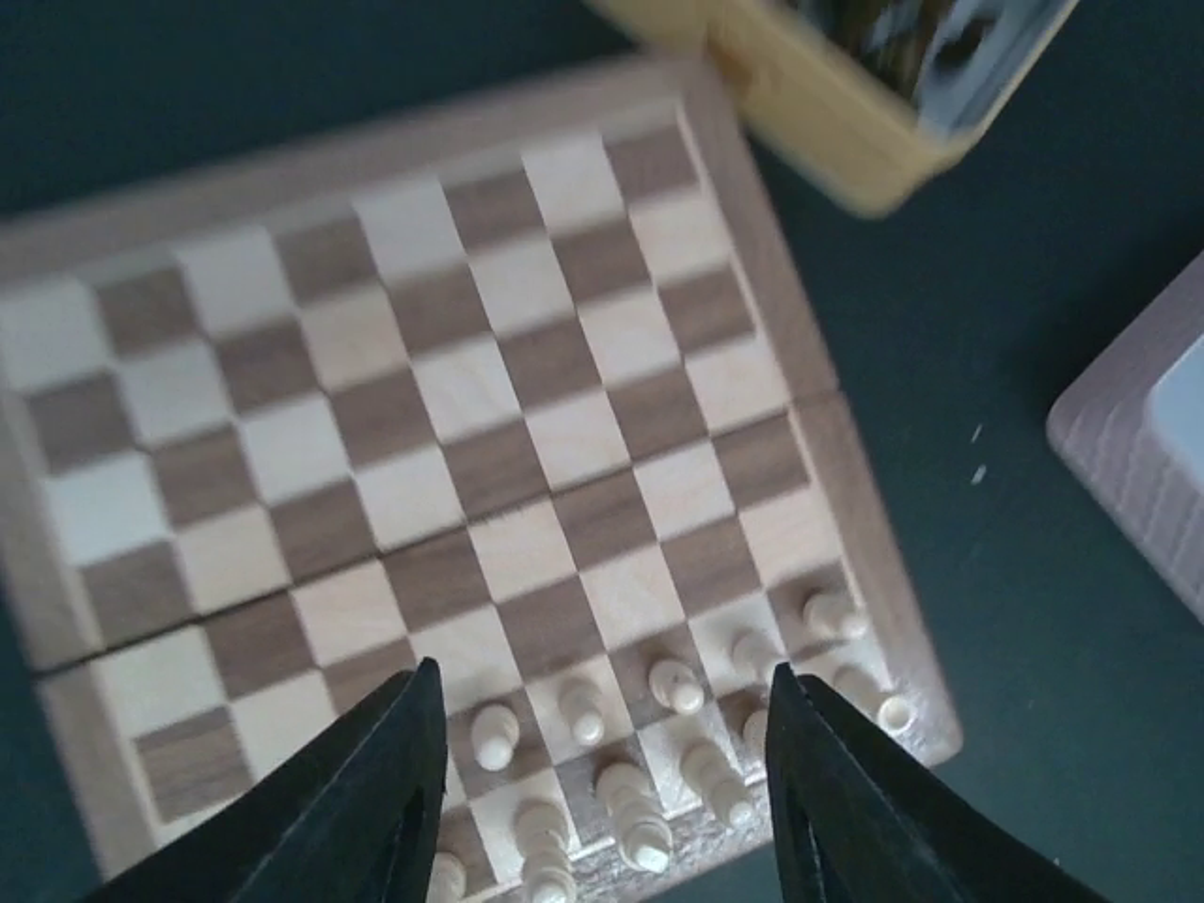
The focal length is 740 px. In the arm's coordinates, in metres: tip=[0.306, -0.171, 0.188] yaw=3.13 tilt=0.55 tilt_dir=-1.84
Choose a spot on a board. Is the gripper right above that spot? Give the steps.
Board: pixel (461, 386)
Spot straight below the gripper: (539, 590)
Gap right in the picture ≈ -0.028 m
Gap up in the picture ≈ 0.071 m
Picture right, in the arm's axes = (cos(yaw), sin(yaw)) = (cos(3.13), sin(3.13)) = (-1.000, 0.012)
Picture up, in the arm's axes = (-sin(yaw), cos(yaw)) = (-0.012, -1.000)
Move = gap right × picture right + gap up × picture up = -0.028 × (-1.000, 0.012) + 0.071 × (-0.012, -1.000) = (0.027, -0.071) m
Goal = tip + move = (0.306, -0.171) + (0.027, -0.071) = (0.333, -0.242) m
Length of the move = √(0.027² + (-0.071)²) = 0.076 m
Lined up (within 0.02 m)? 0.076 ≥ 0.02, so no
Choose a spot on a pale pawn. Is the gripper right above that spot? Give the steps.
Pale pawn: pixel (625, 791)
Spot straight below the gripper: (539, 590)
Gap right in the picture ≈ 0.030 m
Gap up in the picture ≈ -0.067 m
Picture right, in the arm's axes = (cos(yaw), sin(yaw)) = (cos(3.13), sin(3.13)) = (-1.000, 0.012)
Picture up, in the arm's axes = (-sin(yaw), cos(yaw)) = (-0.012, -1.000)
Move = gap right × picture right + gap up × picture up = 0.030 × (-1.000, 0.012) + (-0.067) × (-0.012, -1.000) = (-0.029, 0.067) m
Goal = tip + move = (0.306, -0.171) + (-0.029, 0.067) = (0.277, -0.104) m
Length of the move = √((-0.029)² + 0.067²) = 0.073 m
Lined up (within 0.02 m)? 0.073 ≥ 0.02, so no
